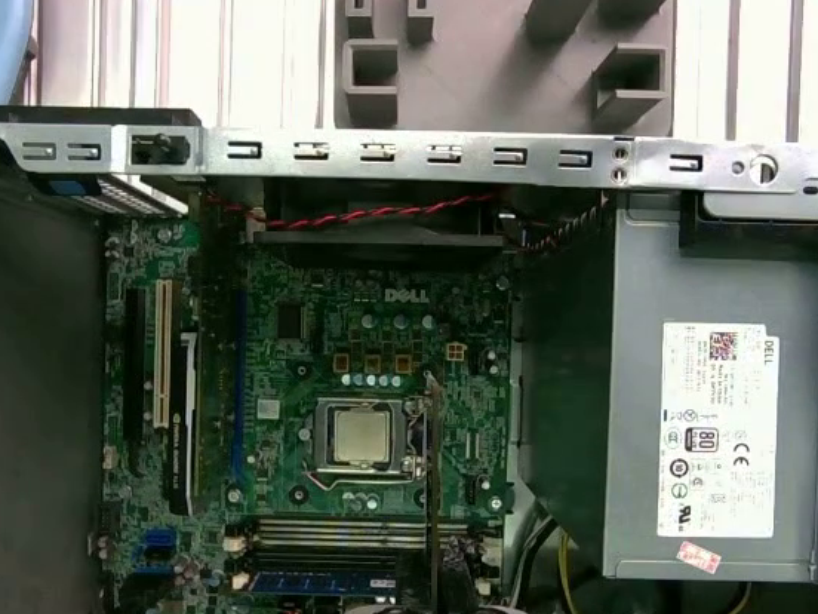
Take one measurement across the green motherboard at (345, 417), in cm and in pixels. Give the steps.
Actual size ≈ 24.3 cm
Edge pixels: (104, 412), (509, 421)
Apparent size = √((509 - 104)² + (421 - 412)²) = 405 px
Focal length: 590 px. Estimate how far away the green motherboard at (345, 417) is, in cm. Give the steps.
Distance from the camera = focal length · actual size / apparent size = 590 · 24.3 / 405 = 35.4 cm
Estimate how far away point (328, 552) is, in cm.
35.3
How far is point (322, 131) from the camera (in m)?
0.193
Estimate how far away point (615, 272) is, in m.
0.210
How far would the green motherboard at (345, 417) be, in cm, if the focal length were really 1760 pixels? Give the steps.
Distance from the camera = focal length · actual size / apparent size = 1760 · 24.3 / 405 = 105.6 cm
